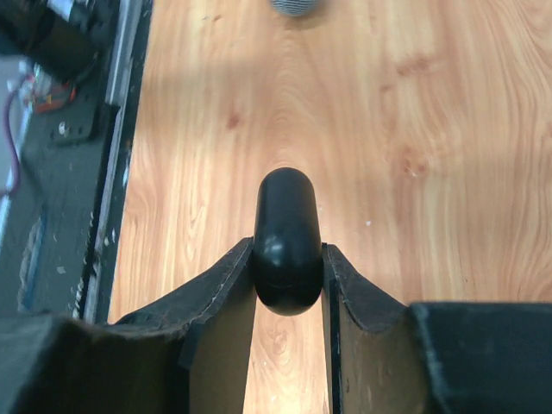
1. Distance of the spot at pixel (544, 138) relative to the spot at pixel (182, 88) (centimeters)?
Around 33cm
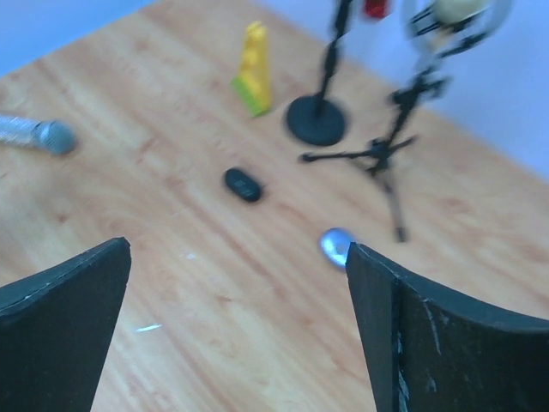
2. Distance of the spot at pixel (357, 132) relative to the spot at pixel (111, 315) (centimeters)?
Around 57cm
